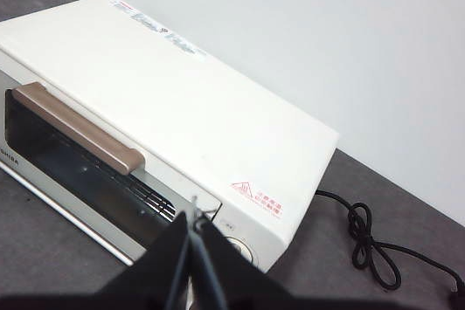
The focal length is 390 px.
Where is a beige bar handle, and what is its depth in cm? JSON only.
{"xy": [32, 94], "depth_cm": 37.5}
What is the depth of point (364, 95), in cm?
76.3
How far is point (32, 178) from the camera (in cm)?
48.7
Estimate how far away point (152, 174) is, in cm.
36.6
